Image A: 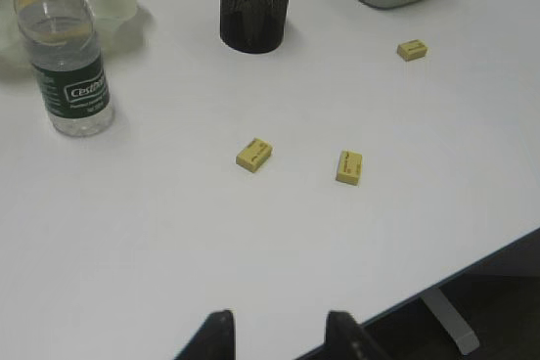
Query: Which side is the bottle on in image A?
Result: left
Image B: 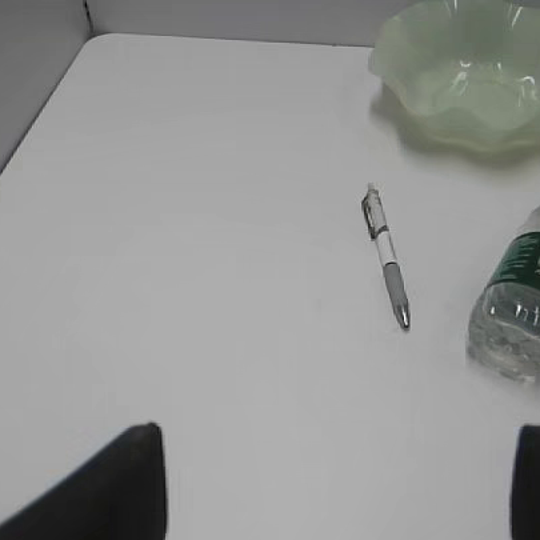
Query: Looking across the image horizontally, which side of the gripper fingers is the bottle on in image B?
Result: right
